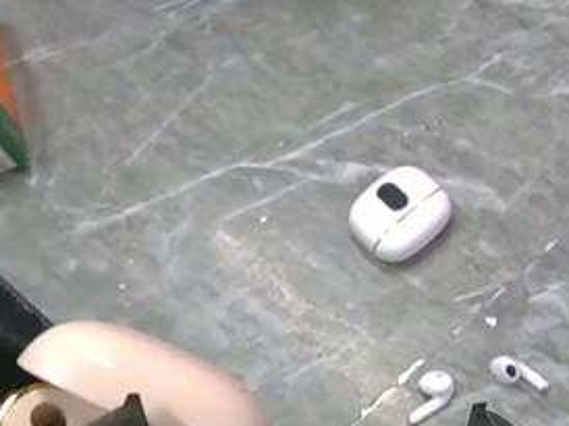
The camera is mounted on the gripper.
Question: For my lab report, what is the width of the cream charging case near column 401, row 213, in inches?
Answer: 2.0 inches

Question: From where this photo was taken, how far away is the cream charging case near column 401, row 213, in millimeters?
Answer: 444 millimeters

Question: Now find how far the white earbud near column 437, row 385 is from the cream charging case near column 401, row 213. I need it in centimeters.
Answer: 9.5 centimeters

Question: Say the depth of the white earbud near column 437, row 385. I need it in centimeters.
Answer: 42.5 centimeters

